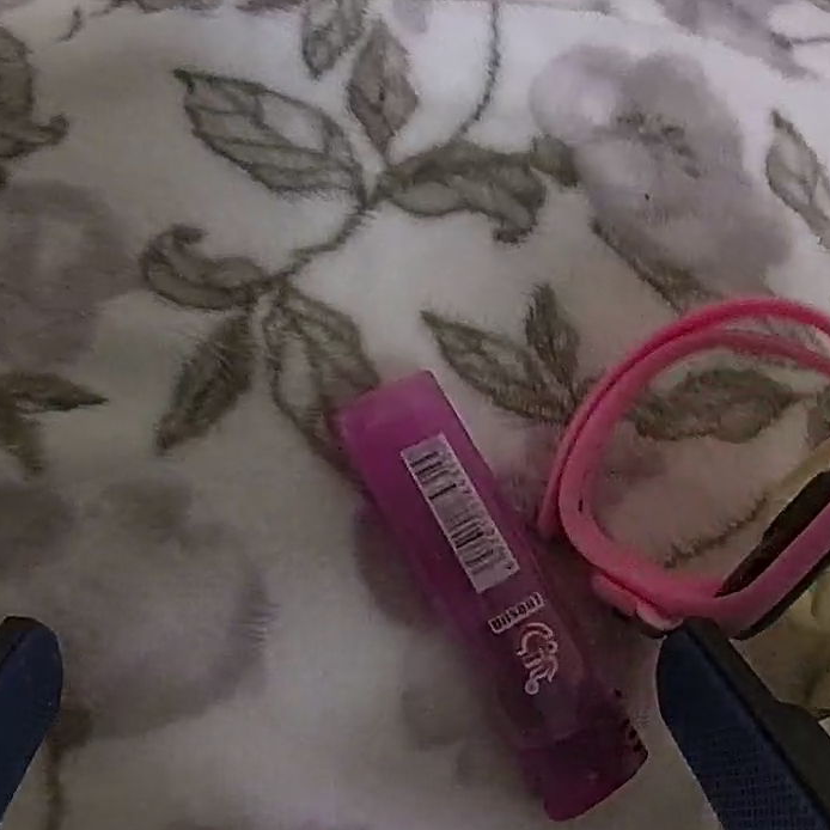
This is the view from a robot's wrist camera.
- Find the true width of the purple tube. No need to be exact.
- 2 centimetres.
